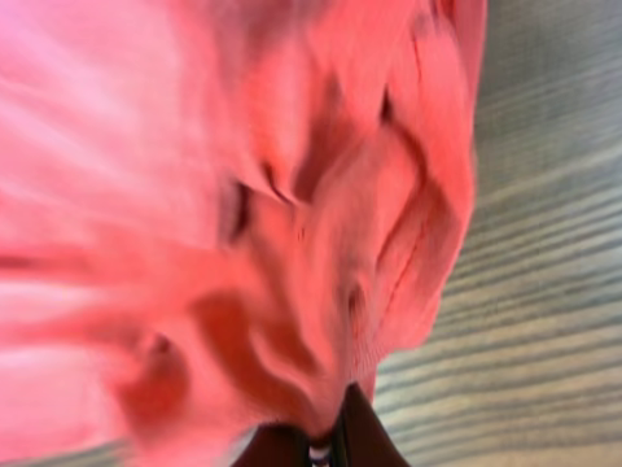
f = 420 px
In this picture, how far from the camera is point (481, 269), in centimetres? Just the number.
14.2
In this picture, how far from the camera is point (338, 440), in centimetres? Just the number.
6.3
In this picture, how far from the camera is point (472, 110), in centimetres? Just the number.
12.5
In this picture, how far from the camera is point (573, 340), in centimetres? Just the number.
14.2
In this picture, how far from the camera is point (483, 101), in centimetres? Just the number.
12.5
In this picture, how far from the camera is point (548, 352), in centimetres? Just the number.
14.5
